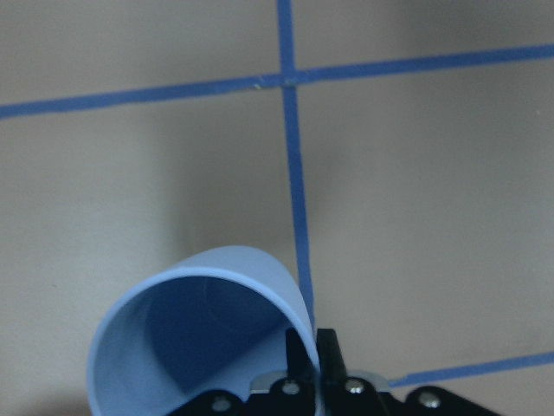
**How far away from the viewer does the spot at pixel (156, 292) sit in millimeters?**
206 mm

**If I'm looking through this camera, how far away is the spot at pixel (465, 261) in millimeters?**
301 mm

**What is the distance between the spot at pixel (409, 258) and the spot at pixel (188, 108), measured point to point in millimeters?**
189 mm

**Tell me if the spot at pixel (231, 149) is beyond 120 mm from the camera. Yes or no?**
Yes

